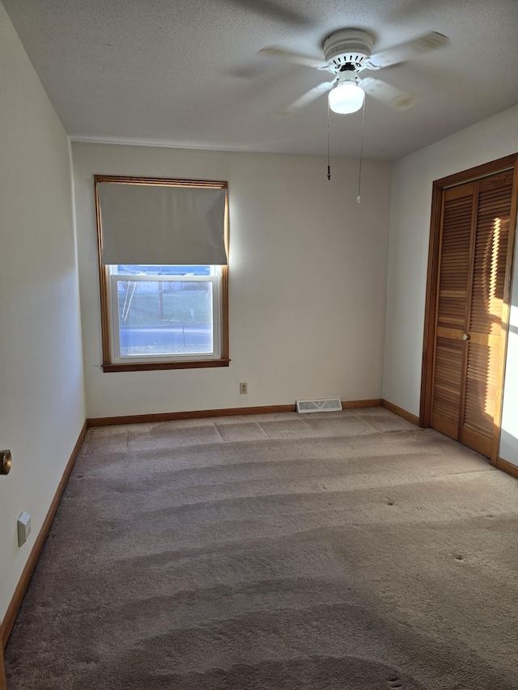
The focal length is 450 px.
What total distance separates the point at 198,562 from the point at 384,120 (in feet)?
10.3

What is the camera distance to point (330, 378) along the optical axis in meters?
4.66

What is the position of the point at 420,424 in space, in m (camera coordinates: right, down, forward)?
(1.48, 0.73, 4.12)

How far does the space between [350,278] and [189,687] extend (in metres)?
3.75

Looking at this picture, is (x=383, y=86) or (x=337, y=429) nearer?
(x=383, y=86)

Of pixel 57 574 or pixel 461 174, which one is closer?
pixel 57 574

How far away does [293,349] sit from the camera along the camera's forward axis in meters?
4.52

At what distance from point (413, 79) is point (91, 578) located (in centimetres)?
314

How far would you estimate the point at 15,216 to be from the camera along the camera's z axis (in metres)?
2.00

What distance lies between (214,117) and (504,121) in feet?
6.63

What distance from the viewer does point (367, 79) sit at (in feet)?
8.57

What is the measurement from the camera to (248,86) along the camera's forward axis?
2703 millimetres

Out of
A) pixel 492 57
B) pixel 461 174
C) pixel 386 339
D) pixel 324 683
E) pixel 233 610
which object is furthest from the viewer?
pixel 386 339

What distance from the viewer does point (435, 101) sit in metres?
2.94

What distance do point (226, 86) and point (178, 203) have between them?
1467 mm

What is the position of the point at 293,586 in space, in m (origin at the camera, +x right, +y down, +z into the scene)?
(0.15, 1.06, 1.98)

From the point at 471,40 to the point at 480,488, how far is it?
2.55 m

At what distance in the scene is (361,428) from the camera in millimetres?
4102

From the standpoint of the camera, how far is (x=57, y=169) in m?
3.11

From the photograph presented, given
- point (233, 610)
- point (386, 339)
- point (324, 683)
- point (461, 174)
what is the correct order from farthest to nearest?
point (386, 339) > point (461, 174) > point (233, 610) > point (324, 683)

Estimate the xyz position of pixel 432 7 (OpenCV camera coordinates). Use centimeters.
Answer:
(75, -145, 194)

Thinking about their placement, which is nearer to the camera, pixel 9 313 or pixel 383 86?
pixel 9 313

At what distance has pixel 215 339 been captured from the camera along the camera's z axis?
4.36 m
